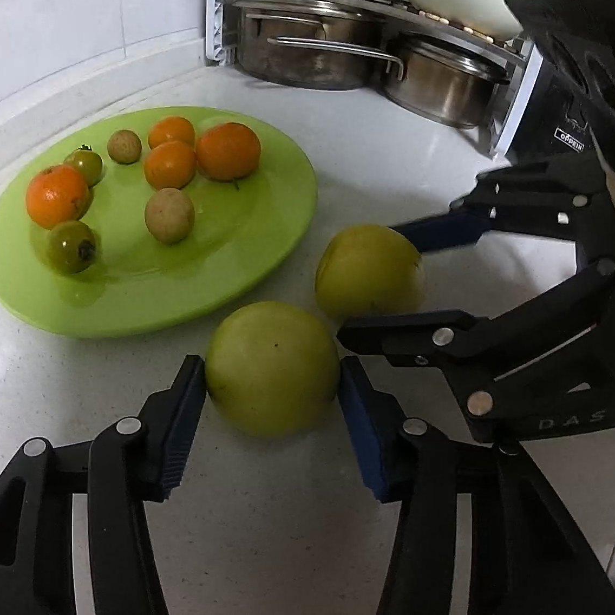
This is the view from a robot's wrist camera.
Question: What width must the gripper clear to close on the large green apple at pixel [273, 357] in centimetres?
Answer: The physical width of the large green apple at pixel [273, 357] comes out to 4.4 cm.

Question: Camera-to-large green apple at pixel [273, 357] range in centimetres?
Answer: The camera is separated from the large green apple at pixel [273, 357] by 9.8 cm.

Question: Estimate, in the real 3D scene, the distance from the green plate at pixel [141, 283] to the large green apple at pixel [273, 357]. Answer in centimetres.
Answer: As the crow flies, the green plate at pixel [141, 283] to the large green apple at pixel [273, 357] is 8.4 cm.

